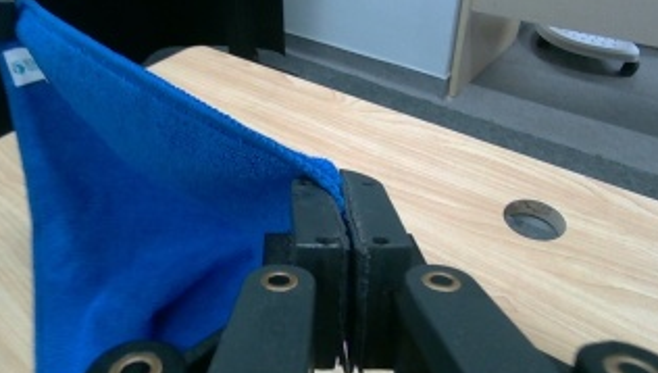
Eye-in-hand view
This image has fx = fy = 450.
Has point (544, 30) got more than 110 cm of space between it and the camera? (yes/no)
yes

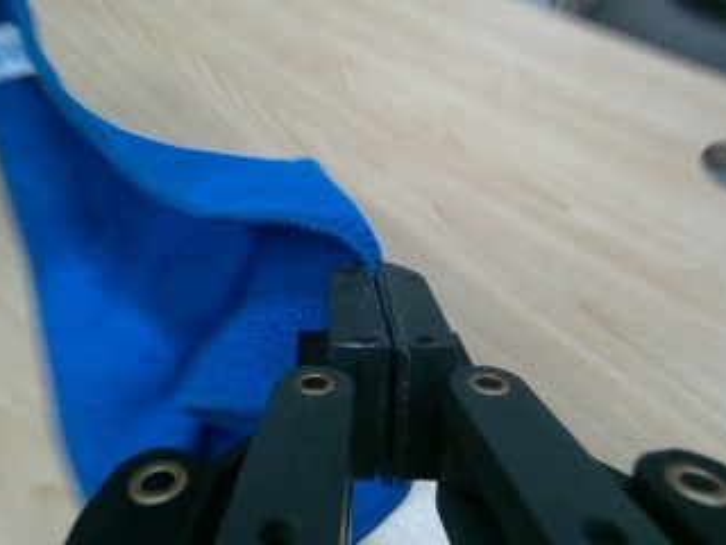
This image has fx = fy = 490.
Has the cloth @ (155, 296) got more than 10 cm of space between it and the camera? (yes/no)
yes

